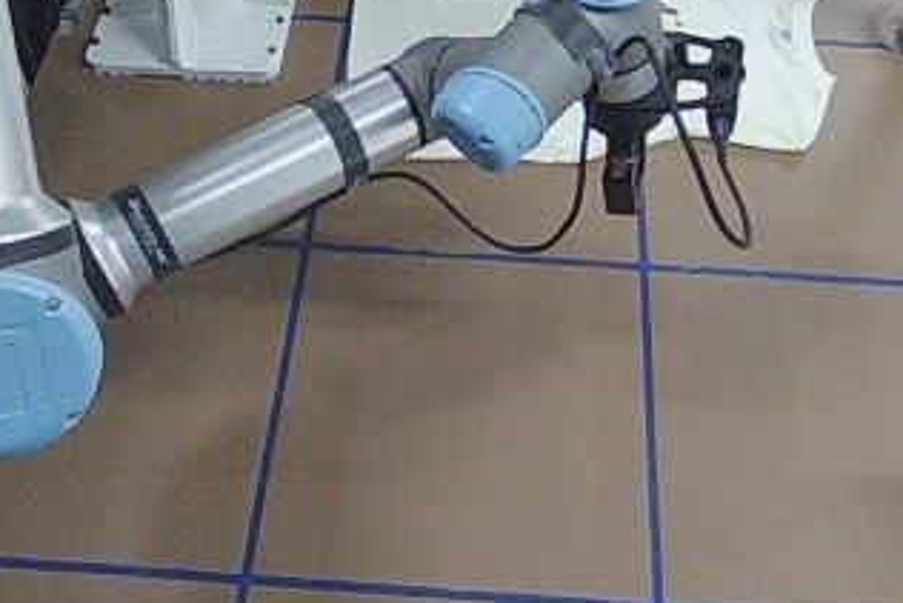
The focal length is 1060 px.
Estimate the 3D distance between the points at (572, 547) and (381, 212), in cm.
46.5
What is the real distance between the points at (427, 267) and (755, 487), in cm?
43.5
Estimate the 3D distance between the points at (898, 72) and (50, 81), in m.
1.131
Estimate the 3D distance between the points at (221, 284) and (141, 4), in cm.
48.4
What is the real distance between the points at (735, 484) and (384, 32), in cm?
76.7
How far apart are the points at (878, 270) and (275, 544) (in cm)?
75.2
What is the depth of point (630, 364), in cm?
115.8
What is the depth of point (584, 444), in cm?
110.4
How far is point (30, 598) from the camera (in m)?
1.006
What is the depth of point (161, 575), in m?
1.021
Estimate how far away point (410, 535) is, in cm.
104.4
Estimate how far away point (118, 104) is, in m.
1.385
